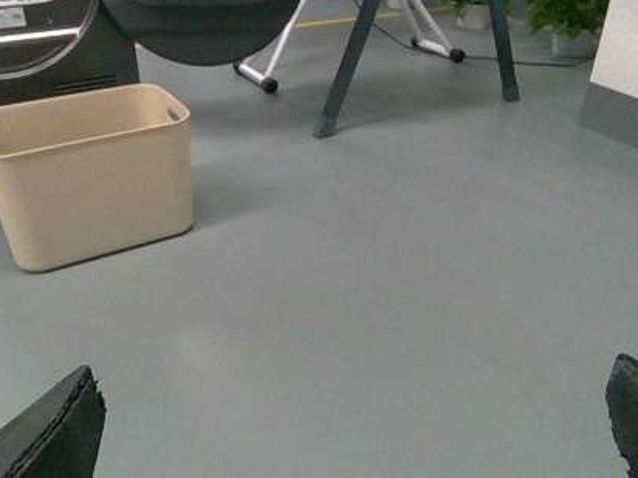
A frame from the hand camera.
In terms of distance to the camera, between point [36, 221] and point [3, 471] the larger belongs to point [36, 221].
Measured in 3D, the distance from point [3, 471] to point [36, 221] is 105.9 centimeters.
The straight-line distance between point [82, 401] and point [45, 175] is 100.9 centimeters.
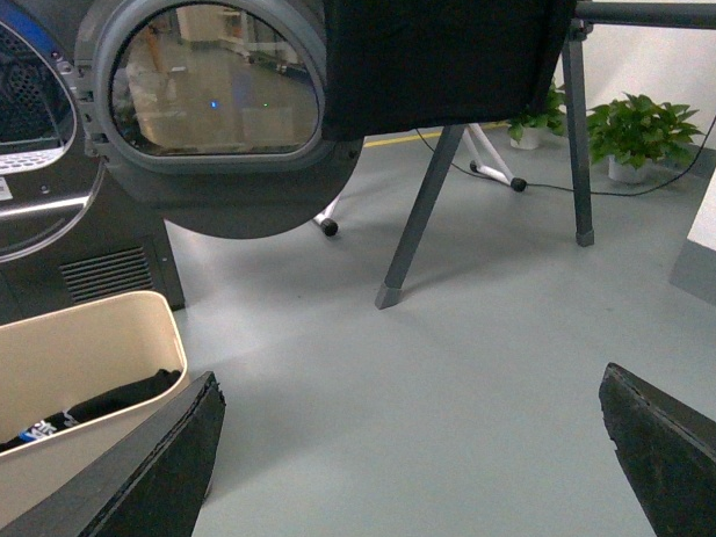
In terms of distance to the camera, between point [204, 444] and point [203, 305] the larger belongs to point [203, 305].
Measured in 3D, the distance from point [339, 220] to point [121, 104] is 86.8 centimeters.
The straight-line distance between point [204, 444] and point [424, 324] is 100.1 centimeters.
